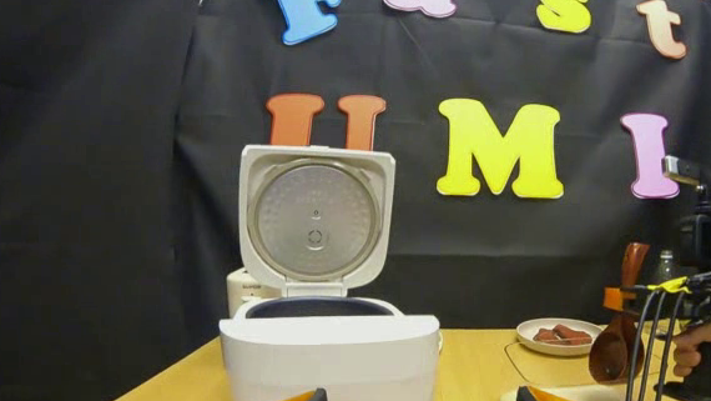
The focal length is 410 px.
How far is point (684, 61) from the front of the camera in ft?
2.683

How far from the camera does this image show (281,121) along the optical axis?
1.034 m

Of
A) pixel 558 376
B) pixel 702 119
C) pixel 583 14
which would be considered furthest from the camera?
pixel 583 14

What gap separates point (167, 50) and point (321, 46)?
0.444 m

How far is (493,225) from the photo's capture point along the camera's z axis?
3.125 ft

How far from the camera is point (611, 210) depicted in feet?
2.858

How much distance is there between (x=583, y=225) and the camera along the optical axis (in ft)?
2.908

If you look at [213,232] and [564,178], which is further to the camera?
[213,232]

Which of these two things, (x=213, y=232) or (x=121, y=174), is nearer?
(x=121, y=174)

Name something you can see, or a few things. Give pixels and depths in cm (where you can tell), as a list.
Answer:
- wire holder (648, 364)
- rice cooker (329, 376): 32.8 cm

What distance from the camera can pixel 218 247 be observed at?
102.8 centimetres

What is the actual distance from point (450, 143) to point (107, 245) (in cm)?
90.1

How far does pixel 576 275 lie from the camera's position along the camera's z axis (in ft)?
2.964

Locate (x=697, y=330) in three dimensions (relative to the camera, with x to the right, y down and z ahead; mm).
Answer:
(306, 135, 245)

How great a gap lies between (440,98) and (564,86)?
1.138 feet

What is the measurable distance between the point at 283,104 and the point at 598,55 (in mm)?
893

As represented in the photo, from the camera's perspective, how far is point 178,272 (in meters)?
1.009

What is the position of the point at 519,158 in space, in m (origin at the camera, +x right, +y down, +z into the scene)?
(0.414, -0.128, 0.951)
